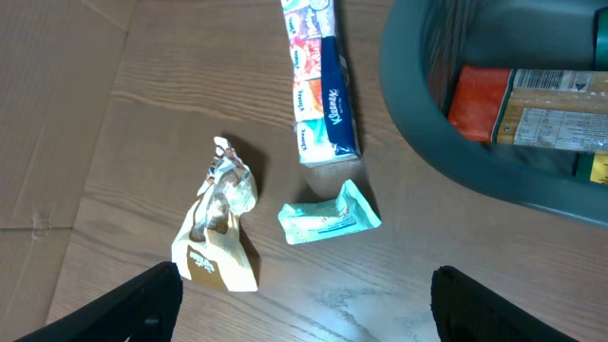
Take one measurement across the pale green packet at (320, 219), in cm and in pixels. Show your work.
Real size ≈ 11.4 cm
Endpoints: (286, 233), (367, 201)
Size in pixels = √((367 − 286)² + (233 − 201)²) = 87 px
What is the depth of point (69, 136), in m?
0.53
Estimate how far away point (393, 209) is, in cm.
40.3
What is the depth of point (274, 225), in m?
0.45
